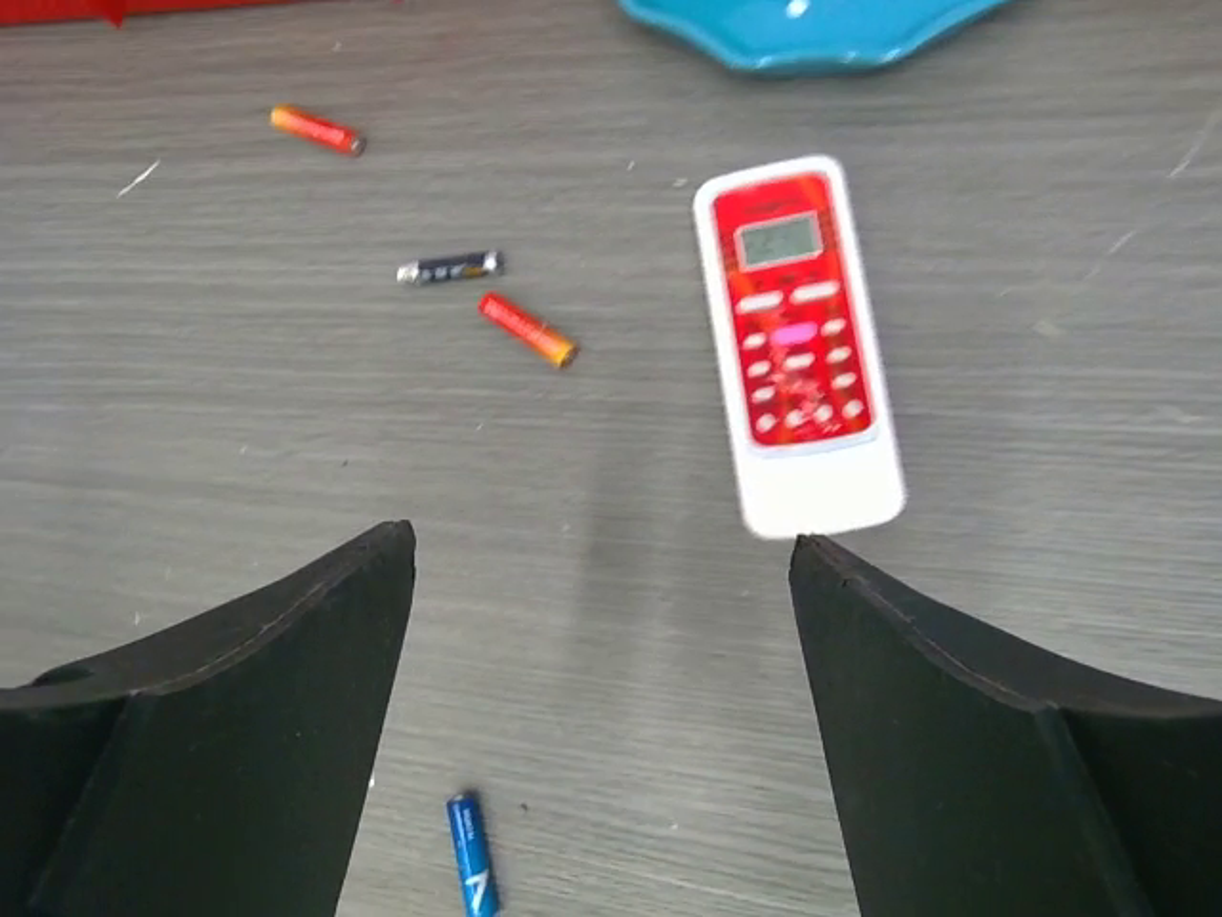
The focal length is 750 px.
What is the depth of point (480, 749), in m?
0.27
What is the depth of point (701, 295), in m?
0.28
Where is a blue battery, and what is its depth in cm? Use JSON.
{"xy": [468, 835], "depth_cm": 26.0}
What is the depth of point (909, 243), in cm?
26.2
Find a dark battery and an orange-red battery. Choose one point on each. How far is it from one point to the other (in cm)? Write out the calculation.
Dark battery: pixel (468, 266), depth: about 29.0 cm
Orange-red battery: pixel (499, 310), depth: about 28.0 cm
Offset in the image plane: about 2.3 cm
Depth offset = 29.0 - 28.0 = 1.0 cm
Straight-line distance = sqrt(offset in the image plane^2 + depth offset^2) = sqrt(2.3^2 + 1.0^2) = 2.5 cm
